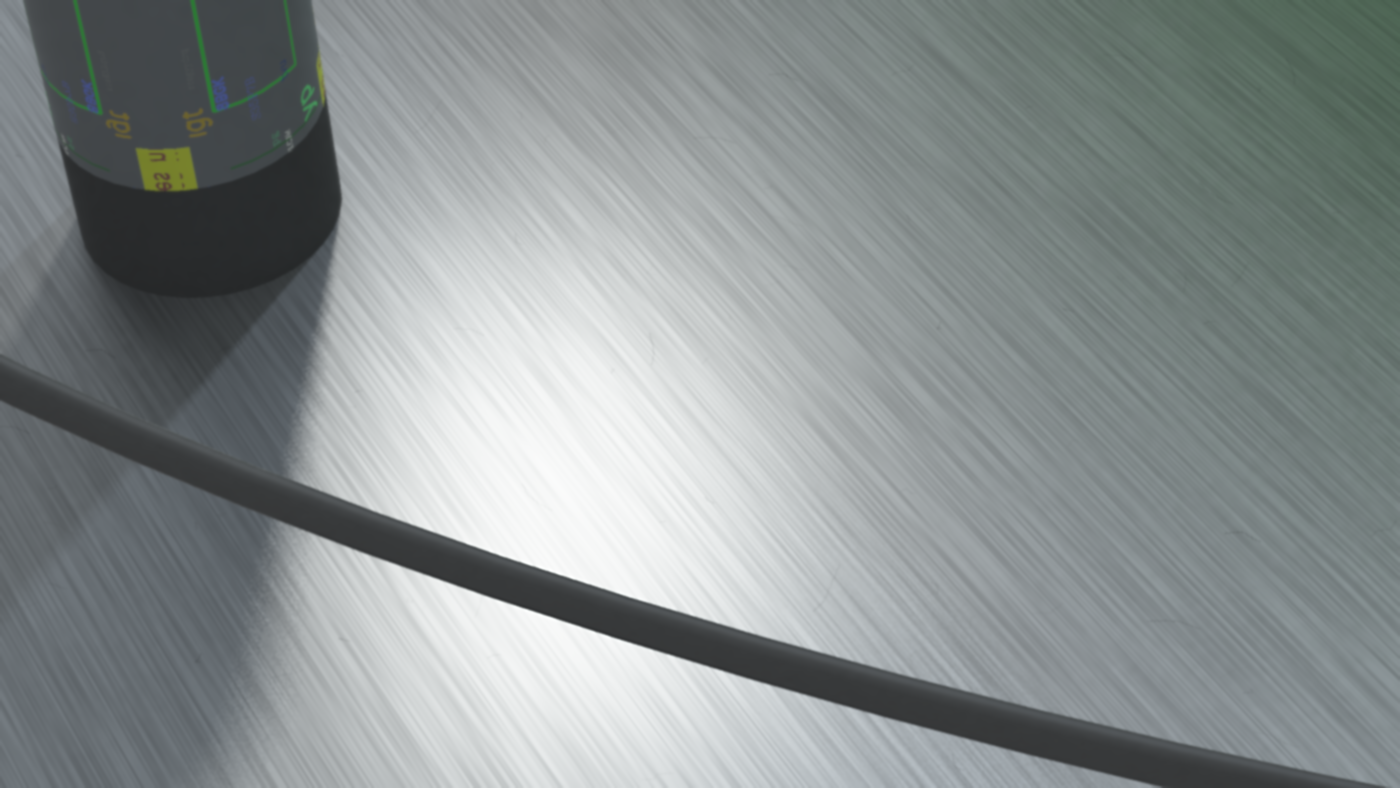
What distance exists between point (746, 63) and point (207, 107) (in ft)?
0.606

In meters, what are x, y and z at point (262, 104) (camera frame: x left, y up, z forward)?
(0.118, 0.078, 0.782)

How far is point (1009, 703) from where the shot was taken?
41.1cm

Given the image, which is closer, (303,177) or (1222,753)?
(1222,753)

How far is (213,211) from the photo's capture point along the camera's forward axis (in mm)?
796

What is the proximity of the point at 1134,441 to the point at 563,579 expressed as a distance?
361 mm

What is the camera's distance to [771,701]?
70.8 centimetres

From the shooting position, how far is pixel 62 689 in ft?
2.357

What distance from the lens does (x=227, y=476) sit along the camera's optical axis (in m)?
0.442

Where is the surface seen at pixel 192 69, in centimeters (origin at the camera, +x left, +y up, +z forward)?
(13.3, 8.5, 76.2)

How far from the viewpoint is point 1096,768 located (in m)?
0.405

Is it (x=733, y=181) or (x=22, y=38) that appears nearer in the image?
(x=733, y=181)

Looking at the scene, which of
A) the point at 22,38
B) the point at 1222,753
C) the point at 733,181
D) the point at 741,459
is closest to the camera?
the point at 1222,753

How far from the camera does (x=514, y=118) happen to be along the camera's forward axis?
86.9cm

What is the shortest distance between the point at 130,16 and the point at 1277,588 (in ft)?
1.070

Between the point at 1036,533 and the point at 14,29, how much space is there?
0.373 meters

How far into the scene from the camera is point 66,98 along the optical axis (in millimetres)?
780

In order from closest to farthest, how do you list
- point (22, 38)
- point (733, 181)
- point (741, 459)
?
point (741, 459), point (733, 181), point (22, 38)

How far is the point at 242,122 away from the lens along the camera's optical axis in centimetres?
78.1

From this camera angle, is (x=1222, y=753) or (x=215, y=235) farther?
(x=215, y=235)

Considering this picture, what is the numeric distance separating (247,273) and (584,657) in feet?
0.554

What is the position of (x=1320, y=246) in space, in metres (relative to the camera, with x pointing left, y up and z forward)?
(-0.174, 0.041, 0.817)

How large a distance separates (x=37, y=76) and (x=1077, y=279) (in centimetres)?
32.5
